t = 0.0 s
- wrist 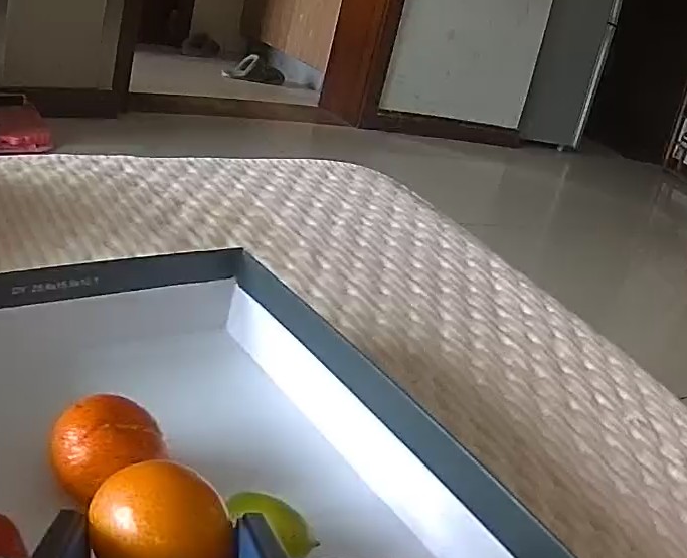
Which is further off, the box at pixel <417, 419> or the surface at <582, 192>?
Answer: surface at <582, 192>
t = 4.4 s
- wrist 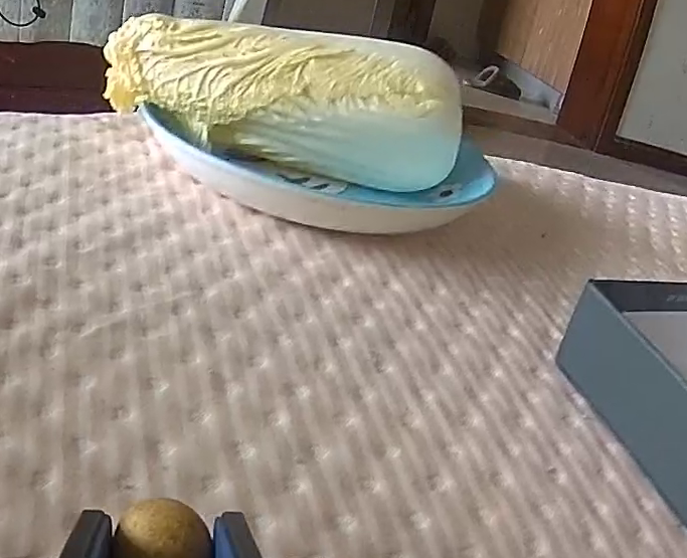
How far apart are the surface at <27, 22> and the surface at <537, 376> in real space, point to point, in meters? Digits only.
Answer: 1.51
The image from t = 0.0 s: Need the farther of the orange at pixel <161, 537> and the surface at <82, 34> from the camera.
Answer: surface at <82, 34>
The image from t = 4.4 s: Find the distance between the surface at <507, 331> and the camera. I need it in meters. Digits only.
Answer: 0.34
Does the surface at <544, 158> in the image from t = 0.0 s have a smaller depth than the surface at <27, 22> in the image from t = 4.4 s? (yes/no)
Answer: No
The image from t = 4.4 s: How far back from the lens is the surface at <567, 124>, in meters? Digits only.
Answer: 2.85
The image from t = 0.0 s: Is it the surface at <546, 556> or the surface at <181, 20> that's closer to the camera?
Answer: surface at <546, 556>
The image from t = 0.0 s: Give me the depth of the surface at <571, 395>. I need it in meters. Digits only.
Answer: 0.40
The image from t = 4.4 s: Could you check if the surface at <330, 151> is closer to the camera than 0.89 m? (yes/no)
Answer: Yes
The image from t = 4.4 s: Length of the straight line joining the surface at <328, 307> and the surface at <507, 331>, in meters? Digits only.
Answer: 0.09
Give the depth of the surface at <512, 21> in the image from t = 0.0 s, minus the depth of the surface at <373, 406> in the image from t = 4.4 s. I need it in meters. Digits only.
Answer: 2.68
